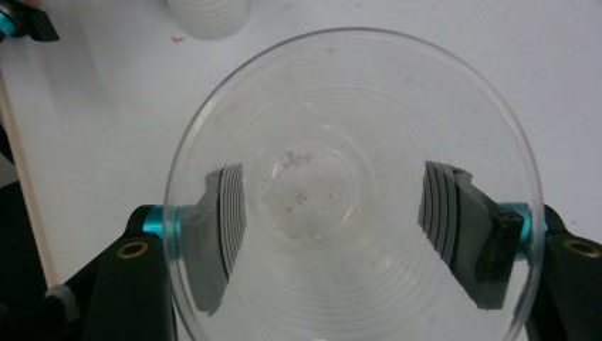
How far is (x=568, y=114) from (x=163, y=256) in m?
0.30

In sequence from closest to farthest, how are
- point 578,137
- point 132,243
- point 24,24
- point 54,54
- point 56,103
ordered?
1. point 132,243
2. point 24,24
3. point 578,137
4. point 56,103
5. point 54,54

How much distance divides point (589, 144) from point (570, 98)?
0.133 ft

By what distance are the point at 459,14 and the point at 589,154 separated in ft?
0.51

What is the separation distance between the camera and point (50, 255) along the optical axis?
0.677ft

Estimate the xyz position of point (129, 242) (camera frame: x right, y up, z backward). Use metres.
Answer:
(-0.039, -0.017, -0.071)

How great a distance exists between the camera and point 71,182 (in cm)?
22.6

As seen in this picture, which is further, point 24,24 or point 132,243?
point 24,24

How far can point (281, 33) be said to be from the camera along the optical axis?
0.28 m

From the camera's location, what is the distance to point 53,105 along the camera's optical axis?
253 millimetres

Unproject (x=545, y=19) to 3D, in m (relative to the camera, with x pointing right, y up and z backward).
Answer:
(0.221, 0.136, -0.276)

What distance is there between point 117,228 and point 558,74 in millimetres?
362

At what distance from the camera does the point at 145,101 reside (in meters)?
0.25

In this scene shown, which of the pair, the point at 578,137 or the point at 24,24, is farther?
the point at 578,137

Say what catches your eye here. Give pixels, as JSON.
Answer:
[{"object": "single clear cup", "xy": [351, 192]}]

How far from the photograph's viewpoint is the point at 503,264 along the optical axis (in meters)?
0.07

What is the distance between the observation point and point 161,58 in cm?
27.0

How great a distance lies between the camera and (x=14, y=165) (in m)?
0.23
